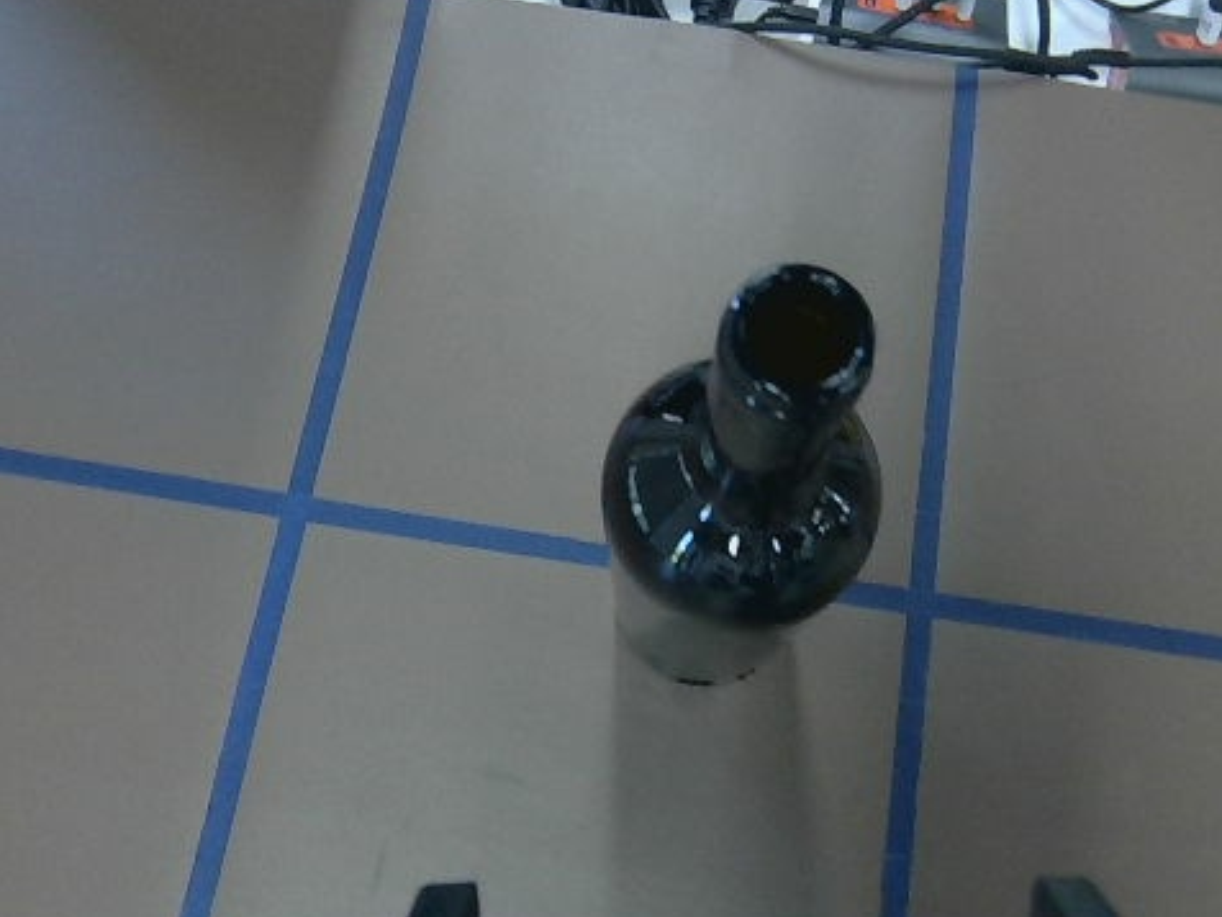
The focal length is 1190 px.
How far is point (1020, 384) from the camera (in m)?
0.48
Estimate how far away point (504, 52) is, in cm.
51.2
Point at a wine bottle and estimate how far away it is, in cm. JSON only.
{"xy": [745, 515], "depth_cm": 26.8}
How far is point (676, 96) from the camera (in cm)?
50.9
